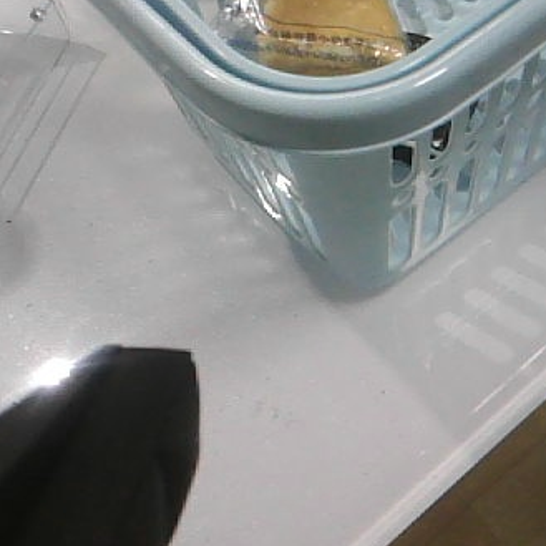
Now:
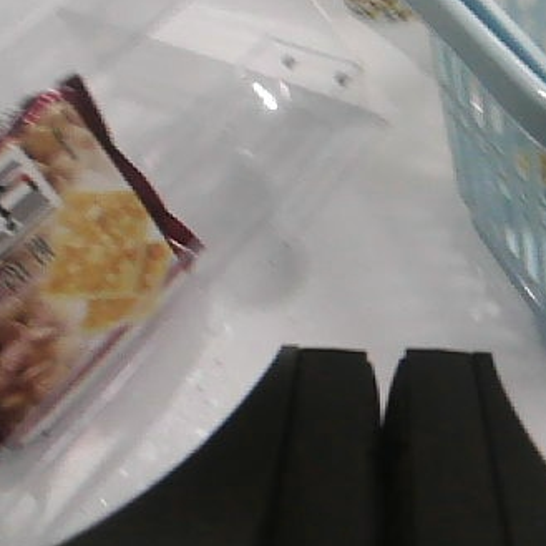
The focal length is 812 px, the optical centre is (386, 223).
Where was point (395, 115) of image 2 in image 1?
[107, 43]
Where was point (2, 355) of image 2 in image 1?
out of view
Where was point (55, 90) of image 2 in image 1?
out of view
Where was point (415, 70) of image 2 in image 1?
out of view
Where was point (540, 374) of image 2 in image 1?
[302, 297]
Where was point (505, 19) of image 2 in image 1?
out of view
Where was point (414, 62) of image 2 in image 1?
out of view
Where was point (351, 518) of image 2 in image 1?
on the gripper
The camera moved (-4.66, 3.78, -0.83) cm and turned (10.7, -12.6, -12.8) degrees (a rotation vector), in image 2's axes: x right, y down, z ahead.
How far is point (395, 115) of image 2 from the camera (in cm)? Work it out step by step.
Match in image 1: (107, 43)
Lens distortion: small
Corrected for the turn = (107, 43) rotated by (-10.7, 12.6, 12.8) degrees = (326, 167)
Shift in x = 326 - 395 = -69 px
Pixels from centre = 326 - 386 = -60 px
Depth = (focal length * move right - pixels from centre * move ahead) / shift = (812 * (-4.66) - (-60) * (-0.83)) / (-69) = (-3783.92 - 49.8) / (-69) = -3833.72 / (-69) = 55.6 cm
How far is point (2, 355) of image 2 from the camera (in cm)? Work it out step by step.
Match in image 1: out of view, so can't triangulate
Depth by eye ~ 38.0 cm
